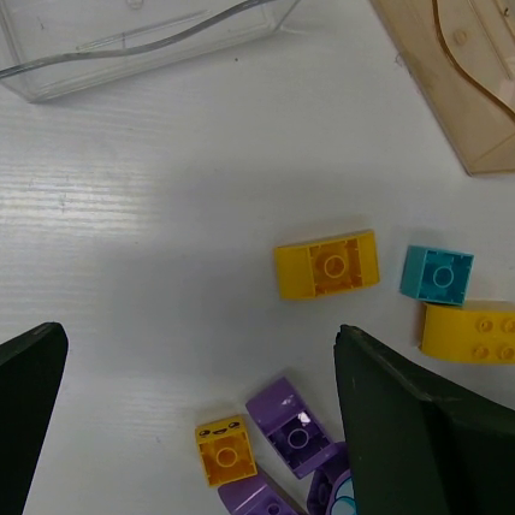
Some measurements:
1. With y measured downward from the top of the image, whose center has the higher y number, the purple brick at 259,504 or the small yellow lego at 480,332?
the purple brick
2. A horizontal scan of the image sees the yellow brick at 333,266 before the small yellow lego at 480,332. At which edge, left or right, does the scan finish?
right
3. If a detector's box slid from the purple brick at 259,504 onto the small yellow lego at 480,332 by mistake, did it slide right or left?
right
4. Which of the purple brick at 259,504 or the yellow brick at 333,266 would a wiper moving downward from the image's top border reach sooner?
the yellow brick
